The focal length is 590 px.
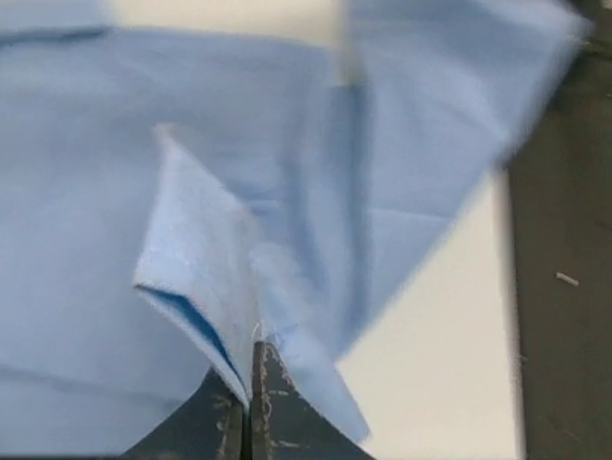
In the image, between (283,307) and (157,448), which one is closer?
(157,448)

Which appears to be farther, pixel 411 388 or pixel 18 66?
pixel 18 66

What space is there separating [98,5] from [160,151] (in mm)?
138

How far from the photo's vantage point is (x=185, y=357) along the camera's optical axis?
352 mm

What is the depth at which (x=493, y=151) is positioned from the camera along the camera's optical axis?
396 millimetres

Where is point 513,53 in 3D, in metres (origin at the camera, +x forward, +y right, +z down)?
(0.420, 0.139, -0.118)

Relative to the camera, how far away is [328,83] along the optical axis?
1.360 ft

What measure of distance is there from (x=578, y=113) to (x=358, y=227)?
0.540ft

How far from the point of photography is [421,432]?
336mm

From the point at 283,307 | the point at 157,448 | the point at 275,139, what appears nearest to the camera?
the point at 157,448

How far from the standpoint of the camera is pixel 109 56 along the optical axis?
1.410ft

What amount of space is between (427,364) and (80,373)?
211mm

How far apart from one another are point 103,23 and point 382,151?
22.9 centimetres

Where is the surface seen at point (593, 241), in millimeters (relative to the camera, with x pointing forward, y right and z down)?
(375, 175, 8)

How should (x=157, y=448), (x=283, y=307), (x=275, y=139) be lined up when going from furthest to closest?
(x=275, y=139)
(x=283, y=307)
(x=157, y=448)

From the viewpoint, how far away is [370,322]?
35.8 centimetres

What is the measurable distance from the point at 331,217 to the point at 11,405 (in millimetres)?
232

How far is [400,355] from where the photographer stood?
0.35 metres

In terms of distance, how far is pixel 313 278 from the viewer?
0.36 metres

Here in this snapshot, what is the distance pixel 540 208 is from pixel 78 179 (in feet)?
0.99

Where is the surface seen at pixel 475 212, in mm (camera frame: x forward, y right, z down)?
(385, 107, -10)

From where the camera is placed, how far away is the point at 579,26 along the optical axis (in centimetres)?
42.7

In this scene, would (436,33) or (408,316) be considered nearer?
(408,316)
